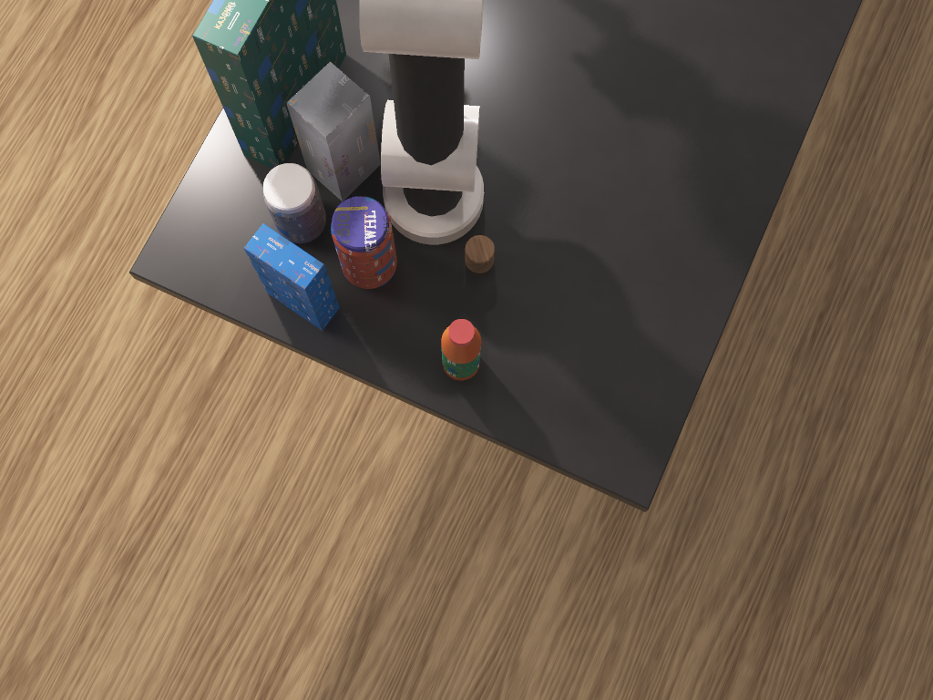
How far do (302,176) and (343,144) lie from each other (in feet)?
0.22

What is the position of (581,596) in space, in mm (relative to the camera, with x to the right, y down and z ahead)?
(223, 476, 2199)

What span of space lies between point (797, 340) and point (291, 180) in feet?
4.29

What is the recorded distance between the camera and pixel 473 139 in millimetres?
1308

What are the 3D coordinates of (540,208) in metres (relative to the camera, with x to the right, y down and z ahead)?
(0.099, -0.188, 1.514)

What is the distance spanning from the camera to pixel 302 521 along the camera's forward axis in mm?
2231

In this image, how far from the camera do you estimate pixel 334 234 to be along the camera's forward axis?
52.91 inches

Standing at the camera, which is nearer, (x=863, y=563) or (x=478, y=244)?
(x=478, y=244)

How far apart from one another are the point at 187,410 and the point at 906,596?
1458 mm

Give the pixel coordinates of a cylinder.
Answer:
(479,253)

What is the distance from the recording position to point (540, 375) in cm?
145.6

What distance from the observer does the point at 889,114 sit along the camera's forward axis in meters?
2.46

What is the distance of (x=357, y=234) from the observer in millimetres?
1342

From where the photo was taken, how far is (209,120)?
2.45 m

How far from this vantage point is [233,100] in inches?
53.30

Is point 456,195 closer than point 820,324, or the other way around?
point 456,195

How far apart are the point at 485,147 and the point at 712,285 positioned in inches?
13.96

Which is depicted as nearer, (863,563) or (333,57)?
(333,57)
